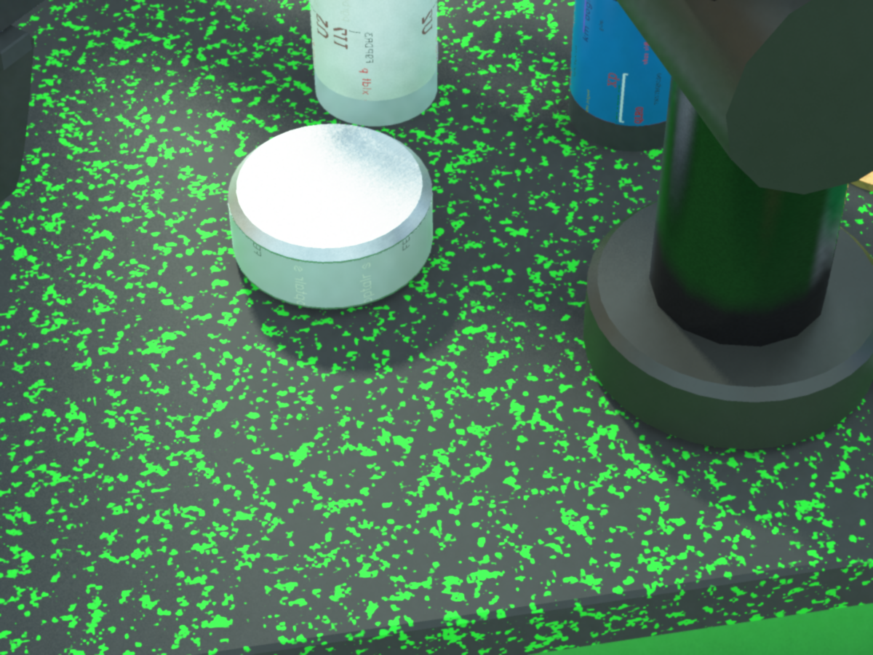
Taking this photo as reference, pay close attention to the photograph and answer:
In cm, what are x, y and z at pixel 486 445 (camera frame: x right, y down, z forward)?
(1.9, 4.5, 72.7)

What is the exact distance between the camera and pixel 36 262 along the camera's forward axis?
2.621 ft

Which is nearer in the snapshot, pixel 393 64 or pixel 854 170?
pixel 854 170

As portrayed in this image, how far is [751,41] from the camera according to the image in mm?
587

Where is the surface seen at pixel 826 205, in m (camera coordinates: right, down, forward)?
(0.140, -0.044, 0.674)

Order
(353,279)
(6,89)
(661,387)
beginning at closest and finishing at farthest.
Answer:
1. (6,89)
2. (661,387)
3. (353,279)

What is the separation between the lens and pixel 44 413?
74.0 centimetres

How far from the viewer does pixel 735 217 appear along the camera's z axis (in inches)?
26.38

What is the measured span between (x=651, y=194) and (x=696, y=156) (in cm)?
16.4

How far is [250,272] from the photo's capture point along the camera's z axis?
2.558 ft

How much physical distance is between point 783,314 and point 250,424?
0.687 ft

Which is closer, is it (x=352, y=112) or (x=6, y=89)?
(x=6, y=89)

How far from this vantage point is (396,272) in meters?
0.77

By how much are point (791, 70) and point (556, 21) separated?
13.02 inches

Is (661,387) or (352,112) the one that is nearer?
(661,387)

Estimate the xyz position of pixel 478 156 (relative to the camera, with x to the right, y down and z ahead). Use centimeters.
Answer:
(1.9, -7.7, 84.6)

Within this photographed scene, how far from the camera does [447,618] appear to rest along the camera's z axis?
2.203ft

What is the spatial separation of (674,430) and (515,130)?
19.5cm

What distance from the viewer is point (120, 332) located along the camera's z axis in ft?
2.53

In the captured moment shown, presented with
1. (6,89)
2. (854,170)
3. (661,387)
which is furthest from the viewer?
(661,387)

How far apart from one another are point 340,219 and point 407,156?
4.7cm

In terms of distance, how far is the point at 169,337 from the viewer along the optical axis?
76.8 centimetres
